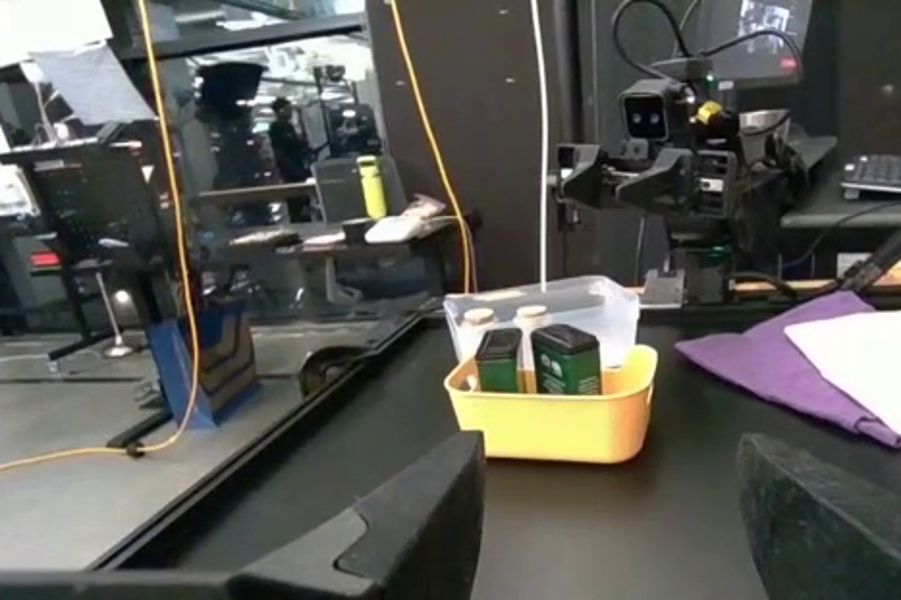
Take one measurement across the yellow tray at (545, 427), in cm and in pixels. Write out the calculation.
Real size ≈ 13.9 cm
Edges: (458, 417), (649, 402)
Size in the image = √((649 - 458)² + (417 - 402)²) = 192 px
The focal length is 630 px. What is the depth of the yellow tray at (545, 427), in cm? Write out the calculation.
Distance = focal length × real size / size in the image = 630 × 13.9 / 192 = 45.6 cm
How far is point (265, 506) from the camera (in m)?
0.442
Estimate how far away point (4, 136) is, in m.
3.355
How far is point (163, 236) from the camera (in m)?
2.234
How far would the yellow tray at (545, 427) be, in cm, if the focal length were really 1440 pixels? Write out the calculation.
Distance = focal length × real size / size in the image = 1440 × 13.9 / 192 = 104.2 cm
